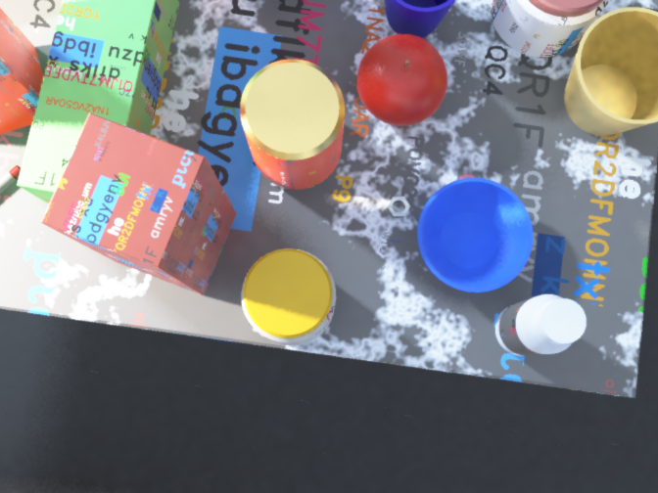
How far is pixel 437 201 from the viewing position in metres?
0.698

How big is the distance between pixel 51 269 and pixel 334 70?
28.2 centimetres

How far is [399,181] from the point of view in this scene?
726 millimetres

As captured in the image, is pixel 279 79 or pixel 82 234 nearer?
pixel 82 234

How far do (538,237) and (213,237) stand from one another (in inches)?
10.44

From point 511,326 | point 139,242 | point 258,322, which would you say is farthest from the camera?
point 511,326

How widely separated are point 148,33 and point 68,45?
0.195ft

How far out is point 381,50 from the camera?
0.679m

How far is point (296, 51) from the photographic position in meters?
0.741

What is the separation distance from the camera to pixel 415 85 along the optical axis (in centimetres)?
67.1

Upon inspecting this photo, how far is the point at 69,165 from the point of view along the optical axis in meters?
0.526

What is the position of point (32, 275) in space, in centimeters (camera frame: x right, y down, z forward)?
(-23.7, 2.3, 71.3)

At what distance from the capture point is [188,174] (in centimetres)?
52.6

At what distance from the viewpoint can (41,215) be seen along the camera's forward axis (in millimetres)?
720

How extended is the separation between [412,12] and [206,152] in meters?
0.202

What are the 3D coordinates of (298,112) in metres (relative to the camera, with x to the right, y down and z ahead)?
(-0.022, -0.095, 0.620)

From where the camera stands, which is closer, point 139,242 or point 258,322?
point 139,242
